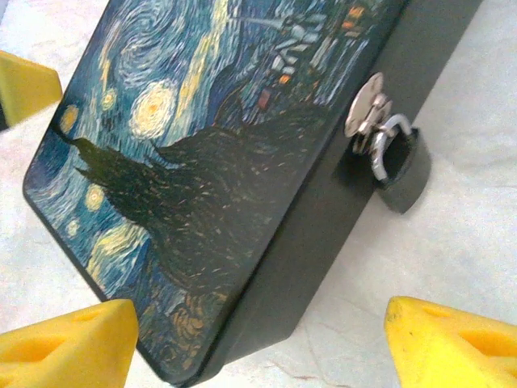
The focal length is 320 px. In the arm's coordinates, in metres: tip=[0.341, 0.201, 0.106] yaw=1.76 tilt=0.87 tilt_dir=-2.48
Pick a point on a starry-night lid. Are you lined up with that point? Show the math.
Starry-night lid: at (199, 109)
Going straight down, the gripper lands at: (341, 302)
Gap right in the picture ≈ -0.030 m
Gap up in the picture ≈ 0.081 m
Picture right, in the arm's axes = (cos(yaw), sin(yaw)) = (cos(1.76), sin(1.76)) = (-0.188, 0.982)
Picture up, in the arm's axes = (-sin(yaw), cos(yaw)) = (-0.982, -0.188)
Move = gap right × picture right + gap up × picture up = -0.030 × (-0.188, 0.982) + 0.081 × (-0.982, -0.188) = (-0.074, -0.045) m
Target = tip + move = (0.341, 0.201) + (-0.074, -0.045) = (0.267, 0.156) m
Distance to move = √((-0.074)² + (-0.045)²) = 0.087 m
Lined up (within 0.02 m)? 0.087 ≥ 0.02, so no
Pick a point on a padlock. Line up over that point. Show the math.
Padlock: at (401, 163)
Going straight down, the gripper lands at: (341, 302)
Gap right in the picture ≈ 0.041 m
Gap up in the picture ≈ 0.057 m
Picture right, in the arm's axes = (cos(yaw), sin(yaw)) = (cos(1.76), sin(1.76)) = (-0.188, 0.982)
Picture up, in the arm's axes = (-sin(yaw), cos(yaw)) = (-0.982, -0.188)
Move = gap right × picture right + gap up × picture up = 0.041 × (-0.188, 0.982) + 0.057 × (-0.982, -0.188) = (-0.064, 0.030) m
Target = tip + move = (0.341, 0.201) + (-0.064, 0.030) = (0.277, 0.231) m
Distance to move = √((-0.064)² + 0.030²) = 0.071 m
Already lined up (within 0.02 m)? 0.071 ≥ 0.02, so no
